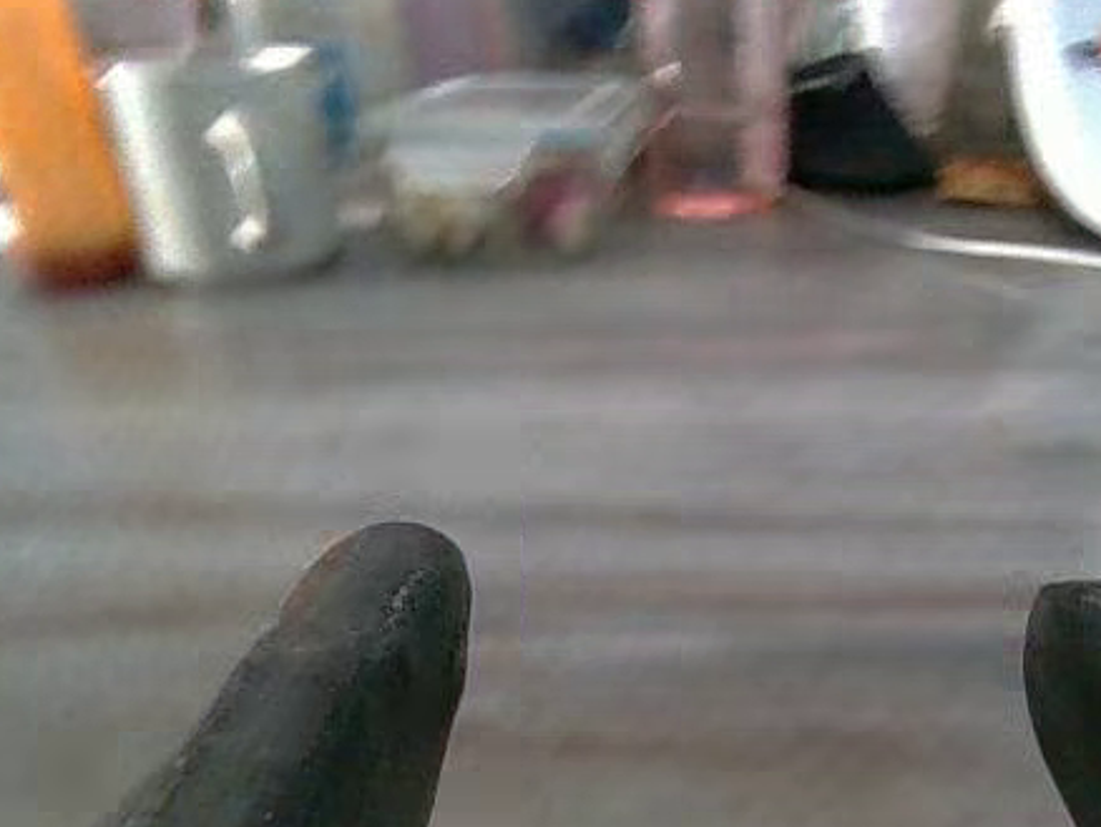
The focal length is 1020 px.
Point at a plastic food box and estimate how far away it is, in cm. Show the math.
Pixel: (498, 159)
Endpoints: (384, 169), (630, 159)
Size in pixels = sqrt((630 - 384)^2 + (169 - 159)^2) = 246 px
Real size ≈ 11.1 cm
Depth = focal length * real size / size in pixels = 1020 * 11.1 / 246 = 46.0 cm
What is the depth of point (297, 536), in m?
0.24
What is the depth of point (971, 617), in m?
0.21
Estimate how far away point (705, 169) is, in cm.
53.5
